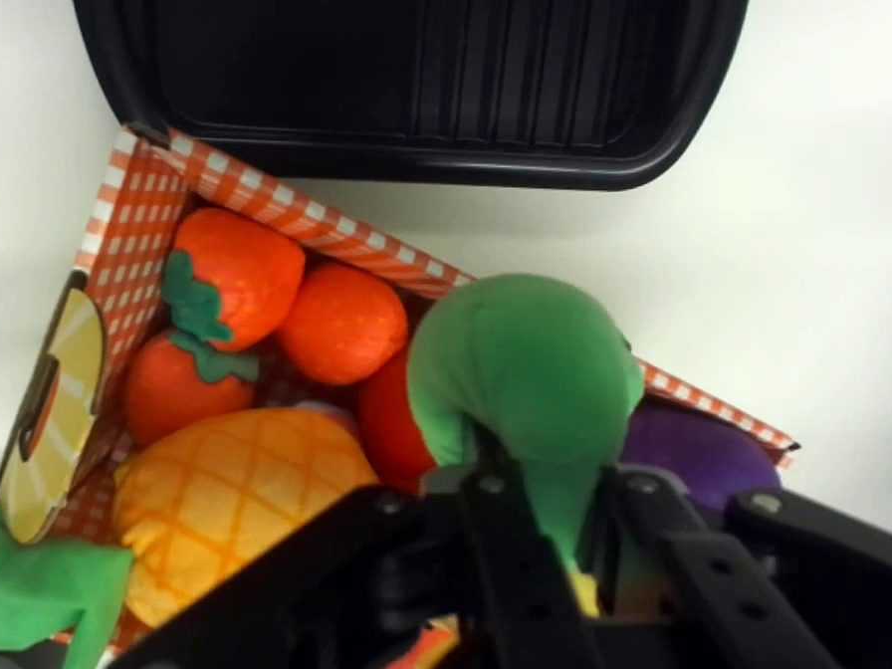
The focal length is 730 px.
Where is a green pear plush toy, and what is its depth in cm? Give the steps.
Location: (524, 369)
Edges: (409, 358), (621, 446)
Apparent size = sqrt((621 - 409)^2 + (446 - 358)^2) = 230 px
Actual size: about 5.0 cm
Depth = focal length * actual size / apparent size = 730 * 5.0 / 230 = 15.9 cm
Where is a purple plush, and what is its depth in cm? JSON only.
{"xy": [683, 441], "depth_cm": 25.0}
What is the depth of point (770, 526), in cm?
11.4
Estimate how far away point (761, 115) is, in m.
0.337
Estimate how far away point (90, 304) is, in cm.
20.7
